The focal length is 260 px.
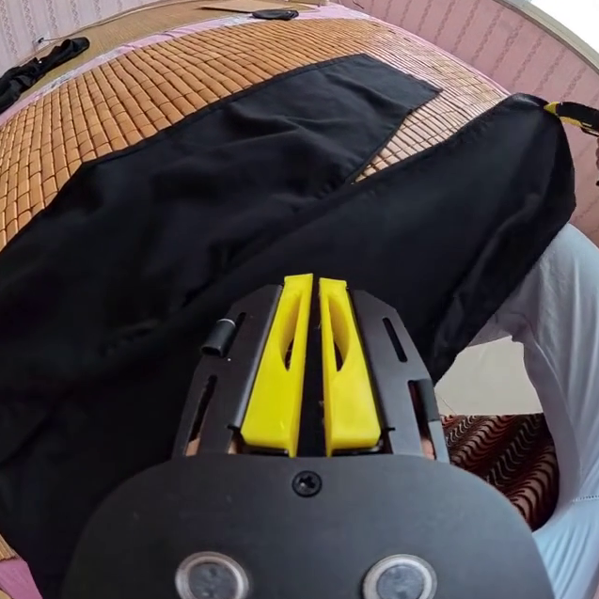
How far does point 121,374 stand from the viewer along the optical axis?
0.189 metres

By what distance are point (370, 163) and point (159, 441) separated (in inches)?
15.87

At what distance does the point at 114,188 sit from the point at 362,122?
0.388m

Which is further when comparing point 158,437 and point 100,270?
point 100,270

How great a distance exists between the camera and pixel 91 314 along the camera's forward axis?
20.6 centimetres

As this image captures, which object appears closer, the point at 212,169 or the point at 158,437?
the point at 158,437

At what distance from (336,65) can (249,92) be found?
26.8cm

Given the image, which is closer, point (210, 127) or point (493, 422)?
point (210, 127)

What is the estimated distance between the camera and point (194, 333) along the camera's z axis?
0.680 ft

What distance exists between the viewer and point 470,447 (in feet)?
1.338

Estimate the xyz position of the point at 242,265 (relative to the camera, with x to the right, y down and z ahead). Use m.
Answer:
(-0.051, -0.030, 0.232)

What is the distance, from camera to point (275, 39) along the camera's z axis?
0.526 m

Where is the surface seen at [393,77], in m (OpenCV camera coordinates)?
(0.230, -0.552, 0.488)

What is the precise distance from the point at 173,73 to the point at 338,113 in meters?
0.396

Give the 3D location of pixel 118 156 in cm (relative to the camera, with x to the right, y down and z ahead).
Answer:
(-26.2, -19.5, 29.2)

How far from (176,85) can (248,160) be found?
1.146ft

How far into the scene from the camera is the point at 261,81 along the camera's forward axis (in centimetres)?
41.2

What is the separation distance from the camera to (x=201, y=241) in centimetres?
24.3

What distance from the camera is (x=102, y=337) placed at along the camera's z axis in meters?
0.200

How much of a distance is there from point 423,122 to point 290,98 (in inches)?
10.75

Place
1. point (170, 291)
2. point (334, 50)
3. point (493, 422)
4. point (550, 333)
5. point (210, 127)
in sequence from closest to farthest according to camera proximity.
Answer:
point (170, 291)
point (550, 333)
point (210, 127)
point (493, 422)
point (334, 50)

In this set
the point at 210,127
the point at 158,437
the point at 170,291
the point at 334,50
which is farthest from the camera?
the point at 334,50

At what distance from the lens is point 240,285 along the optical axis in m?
0.225
